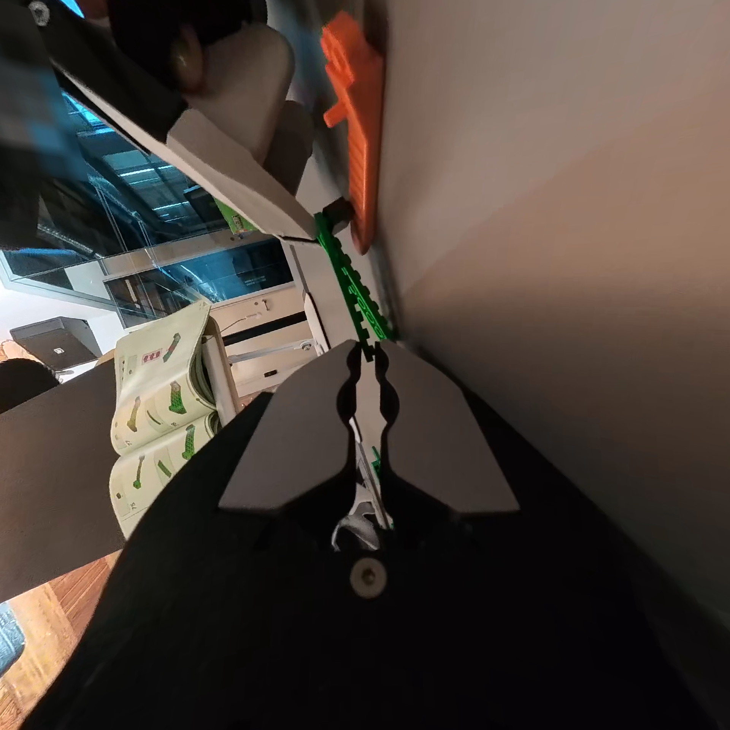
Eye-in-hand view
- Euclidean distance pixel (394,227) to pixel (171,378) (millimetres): 409
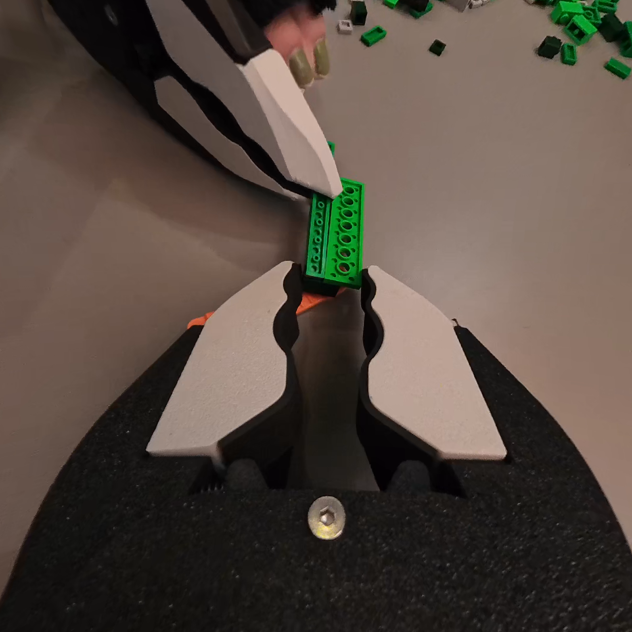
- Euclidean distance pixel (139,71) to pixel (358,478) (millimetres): 195
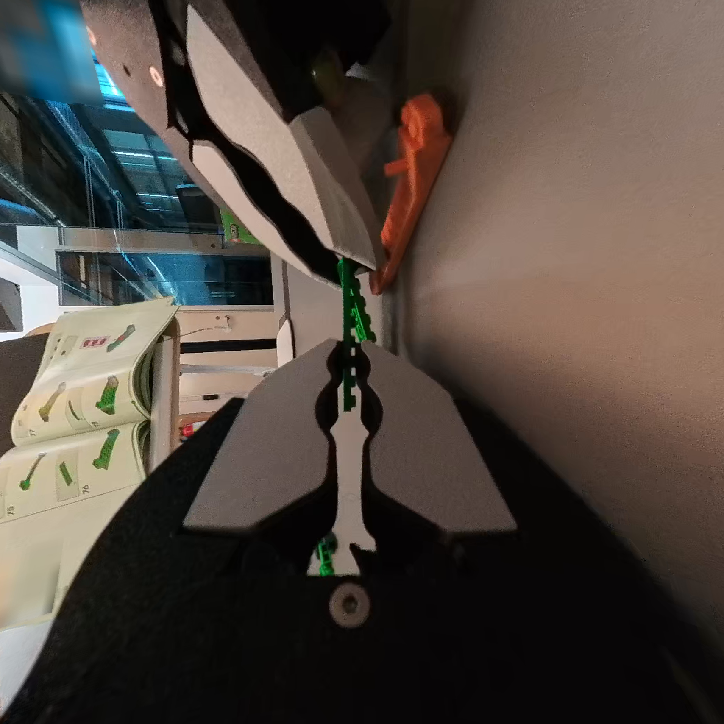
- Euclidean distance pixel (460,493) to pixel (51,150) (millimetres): 5882
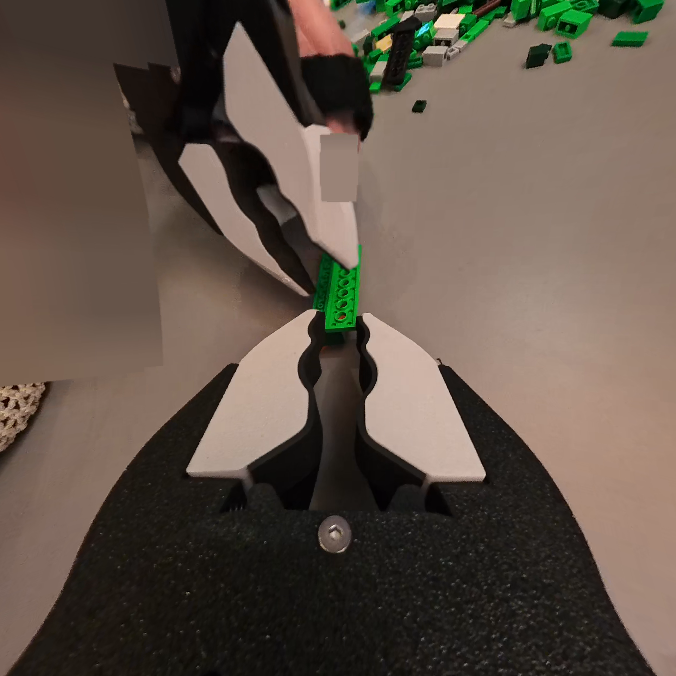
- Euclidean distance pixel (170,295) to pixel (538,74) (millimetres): 293
